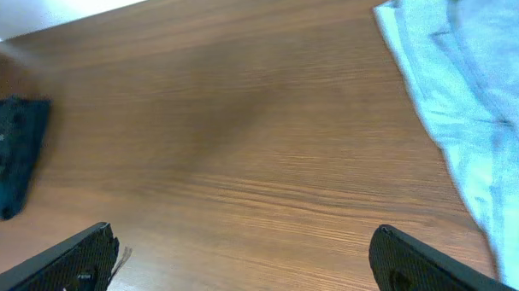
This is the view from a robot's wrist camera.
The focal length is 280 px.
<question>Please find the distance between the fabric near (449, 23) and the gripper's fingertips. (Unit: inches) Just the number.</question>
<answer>14.8</answer>
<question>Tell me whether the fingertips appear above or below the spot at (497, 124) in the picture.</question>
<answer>below</answer>
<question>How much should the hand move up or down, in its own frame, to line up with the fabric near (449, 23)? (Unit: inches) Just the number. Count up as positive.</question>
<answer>2.3</answer>
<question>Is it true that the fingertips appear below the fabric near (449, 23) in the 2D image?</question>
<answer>yes</answer>
